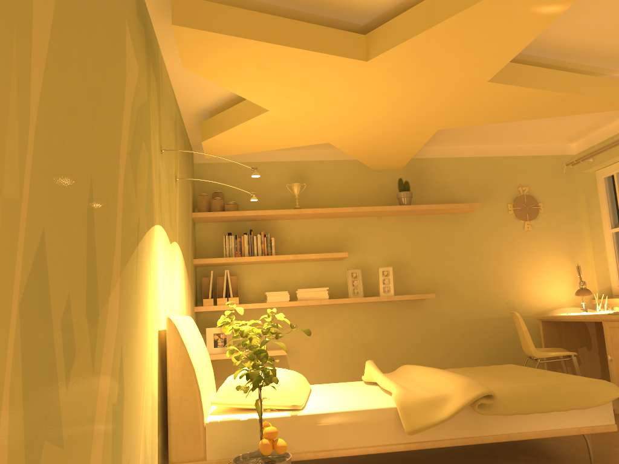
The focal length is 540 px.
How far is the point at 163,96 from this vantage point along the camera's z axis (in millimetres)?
3103

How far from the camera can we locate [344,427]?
2623 millimetres

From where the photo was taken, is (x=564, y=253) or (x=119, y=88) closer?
(x=119, y=88)

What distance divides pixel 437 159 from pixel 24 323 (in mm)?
4669

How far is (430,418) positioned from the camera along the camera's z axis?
2.58m

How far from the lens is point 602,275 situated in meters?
5.20

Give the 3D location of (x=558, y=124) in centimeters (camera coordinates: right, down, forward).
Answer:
(221, -96, 477)

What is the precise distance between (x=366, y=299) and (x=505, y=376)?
163 cm

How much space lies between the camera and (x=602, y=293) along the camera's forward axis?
5.17 m

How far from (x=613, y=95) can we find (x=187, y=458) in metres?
3.44

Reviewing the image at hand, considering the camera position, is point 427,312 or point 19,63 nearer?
point 19,63

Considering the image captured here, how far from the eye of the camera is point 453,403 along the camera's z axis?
262 cm

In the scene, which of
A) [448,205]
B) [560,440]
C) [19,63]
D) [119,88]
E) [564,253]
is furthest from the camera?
[564,253]

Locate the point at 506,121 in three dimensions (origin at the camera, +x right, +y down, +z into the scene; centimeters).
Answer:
(143, -80, 388)

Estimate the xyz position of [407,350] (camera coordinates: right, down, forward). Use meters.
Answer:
(0.90, 1.08, 4.92)

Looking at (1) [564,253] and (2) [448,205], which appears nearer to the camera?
(2) [448,205]

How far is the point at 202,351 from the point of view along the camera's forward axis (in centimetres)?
324

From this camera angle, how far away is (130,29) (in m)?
2.19

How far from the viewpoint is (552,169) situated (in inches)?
212

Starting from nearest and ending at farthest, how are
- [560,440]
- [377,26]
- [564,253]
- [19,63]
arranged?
[19,63] → [377,26] → [560,440] → [564,253]

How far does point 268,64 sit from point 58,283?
187 cm

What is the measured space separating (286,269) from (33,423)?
3864mm

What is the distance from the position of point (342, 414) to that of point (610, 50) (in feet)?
9.17
